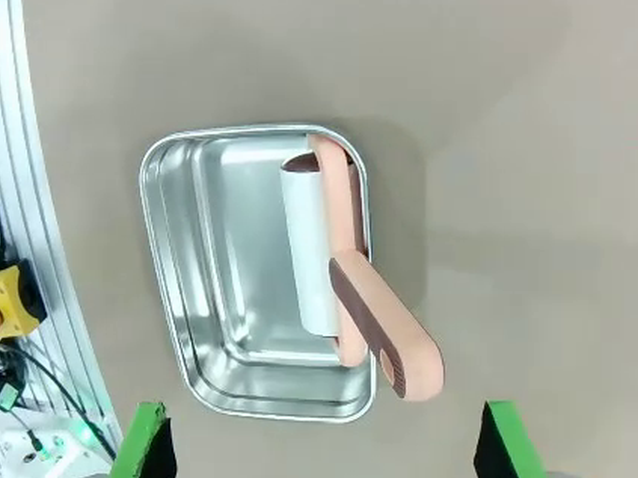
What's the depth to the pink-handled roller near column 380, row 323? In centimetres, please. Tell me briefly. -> 20.8 centimeters.
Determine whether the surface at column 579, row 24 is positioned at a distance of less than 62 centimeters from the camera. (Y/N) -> Y
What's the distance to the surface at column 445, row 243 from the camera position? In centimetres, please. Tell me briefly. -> Close to 33.2 centimeters.
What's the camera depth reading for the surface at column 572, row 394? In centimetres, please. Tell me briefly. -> Somewhere near 35.0 centimeters.
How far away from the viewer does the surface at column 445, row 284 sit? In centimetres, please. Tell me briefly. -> Roughly 34.2 centimeters from the viewpoint.
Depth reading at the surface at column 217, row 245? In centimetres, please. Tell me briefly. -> It's about 36.2 centimeters away.
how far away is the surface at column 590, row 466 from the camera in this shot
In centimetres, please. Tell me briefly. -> I'd estimate 36.8 centimeters.
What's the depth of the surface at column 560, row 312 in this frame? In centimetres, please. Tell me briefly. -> 33.1 centimeters.
